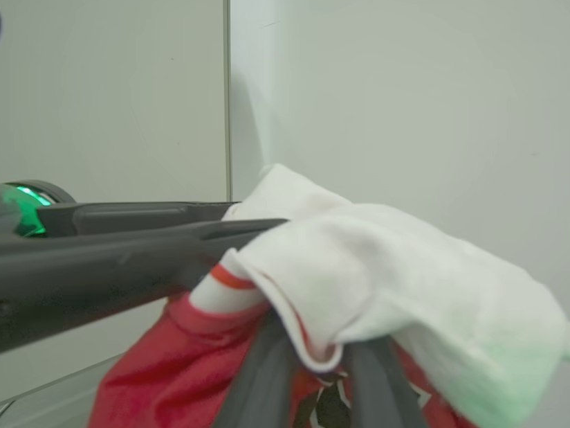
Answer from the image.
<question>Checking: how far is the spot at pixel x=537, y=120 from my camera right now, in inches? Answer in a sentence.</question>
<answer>I'd estimate 18.9 in.</answer>
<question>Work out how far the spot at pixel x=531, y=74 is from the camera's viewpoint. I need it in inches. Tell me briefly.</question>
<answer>Depth: 18.9 in.</answer>
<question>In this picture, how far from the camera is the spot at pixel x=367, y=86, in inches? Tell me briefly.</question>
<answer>About 28.8 in from the camera.</answer>
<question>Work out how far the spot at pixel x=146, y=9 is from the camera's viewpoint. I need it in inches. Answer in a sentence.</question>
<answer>The camera is 25.0 in from the spot at pixel x=146, y=9.</answer>
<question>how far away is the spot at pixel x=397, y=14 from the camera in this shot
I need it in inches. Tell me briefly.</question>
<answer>Looks like 25.7 in.</answer>
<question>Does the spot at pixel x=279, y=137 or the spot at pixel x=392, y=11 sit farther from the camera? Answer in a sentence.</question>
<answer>The spot at pixel x=279, y=137 is further away.</answer>
